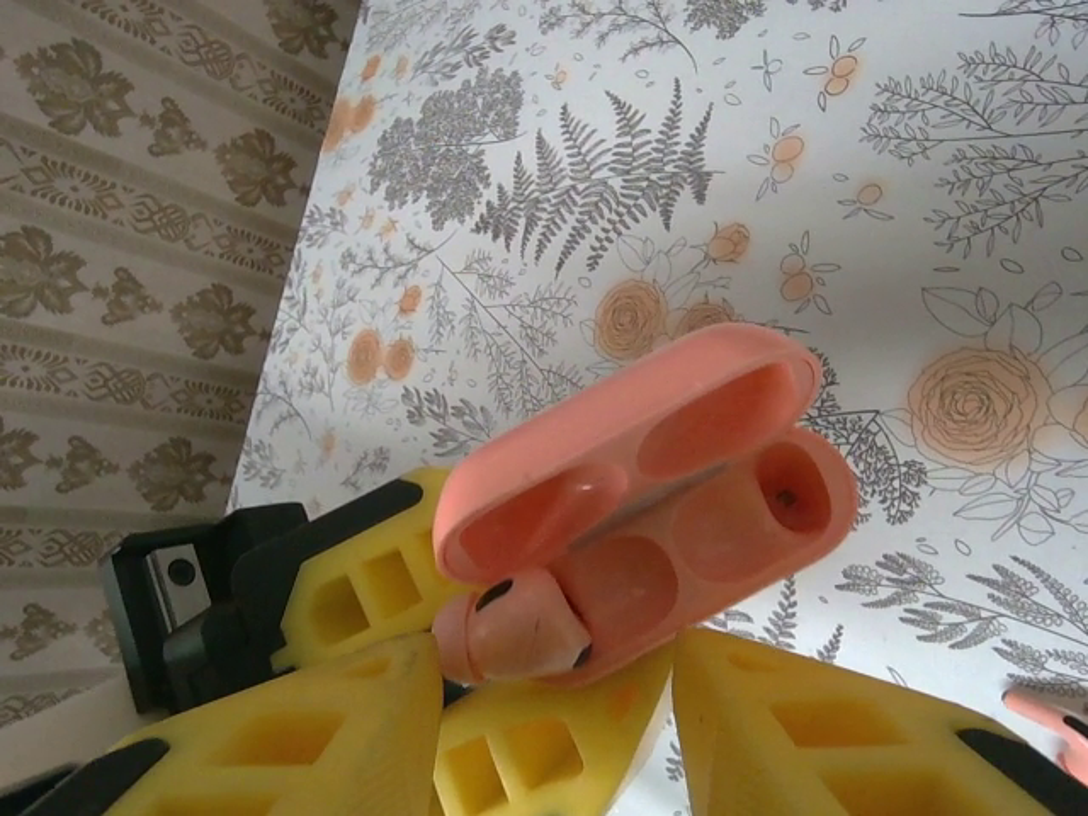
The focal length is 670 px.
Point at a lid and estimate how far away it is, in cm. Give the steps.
Position in the image: (701, 403)
Opposite edges: (435, 546), (803, 348)
Span in the image = sqrt((803 - 435)^2 + (546 - 348)^2) = 418 px
Real span ≈ 5.6 cm
Distance from the camera = focal length * real span / span in the image = 670 * 5.6 / 418 = 9.0 cm
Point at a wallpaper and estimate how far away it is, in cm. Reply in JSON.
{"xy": [164, 123], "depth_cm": 53.2}
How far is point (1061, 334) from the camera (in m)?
0.205
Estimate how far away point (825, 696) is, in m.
0.071
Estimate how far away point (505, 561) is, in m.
0.097
